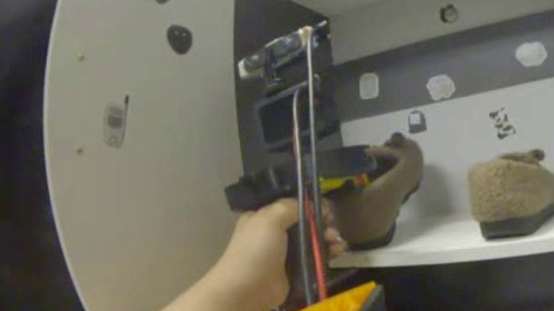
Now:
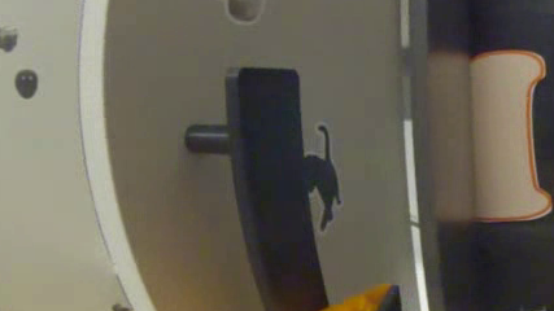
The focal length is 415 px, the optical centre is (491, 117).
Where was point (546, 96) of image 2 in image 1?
out of view
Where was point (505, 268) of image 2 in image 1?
out of view
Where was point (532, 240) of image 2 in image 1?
out of view
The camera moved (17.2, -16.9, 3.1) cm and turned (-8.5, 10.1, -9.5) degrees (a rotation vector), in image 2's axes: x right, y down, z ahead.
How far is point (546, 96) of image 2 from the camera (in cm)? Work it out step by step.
In image 1: out of view, so can't triangulate
Estimated depth ~ 69.0 cm
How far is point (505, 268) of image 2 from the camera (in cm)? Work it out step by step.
In image 1: out of view, so can't triangulate
Estimated depth ~ 73.1 cm
